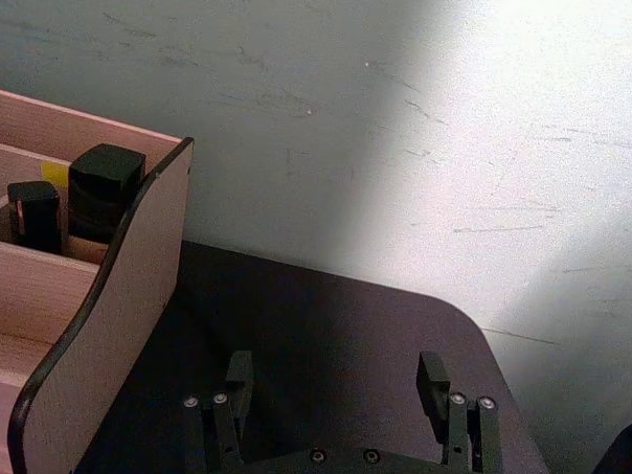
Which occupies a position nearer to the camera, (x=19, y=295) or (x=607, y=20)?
(x=19, y=295)

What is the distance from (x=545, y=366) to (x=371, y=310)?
299mm

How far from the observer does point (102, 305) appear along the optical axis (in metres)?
0.195

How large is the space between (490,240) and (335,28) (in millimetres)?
264

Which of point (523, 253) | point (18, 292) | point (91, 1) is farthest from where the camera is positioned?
point (523, 253)

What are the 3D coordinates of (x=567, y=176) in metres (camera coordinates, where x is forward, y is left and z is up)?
(0.400, -0.247, 0.060)

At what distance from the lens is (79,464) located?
22.2cm

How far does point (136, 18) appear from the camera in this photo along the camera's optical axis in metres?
0.325

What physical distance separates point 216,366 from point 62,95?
0.892ft

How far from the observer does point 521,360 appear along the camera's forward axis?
1.752 ft

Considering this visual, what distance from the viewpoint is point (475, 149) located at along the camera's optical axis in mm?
385

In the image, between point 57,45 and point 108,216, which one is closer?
point 108,216

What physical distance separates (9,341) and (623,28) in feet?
1.604

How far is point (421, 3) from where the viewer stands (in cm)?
32.0

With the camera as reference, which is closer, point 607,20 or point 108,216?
point 108,216

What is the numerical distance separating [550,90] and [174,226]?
337mm

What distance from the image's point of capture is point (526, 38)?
33.5cm

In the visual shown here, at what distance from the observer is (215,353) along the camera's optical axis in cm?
31.0

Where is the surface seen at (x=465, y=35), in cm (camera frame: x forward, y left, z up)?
(33.3, -12.2, 16.5)

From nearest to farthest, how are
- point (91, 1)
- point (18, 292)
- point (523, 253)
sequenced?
1. point (18, 292)
2. point (91, 1)
3. point (523, 253)

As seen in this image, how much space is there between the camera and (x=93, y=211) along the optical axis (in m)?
0.209

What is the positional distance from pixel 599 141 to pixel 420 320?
239mm

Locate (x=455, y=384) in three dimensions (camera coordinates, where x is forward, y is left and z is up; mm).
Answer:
(352, -120, -126)
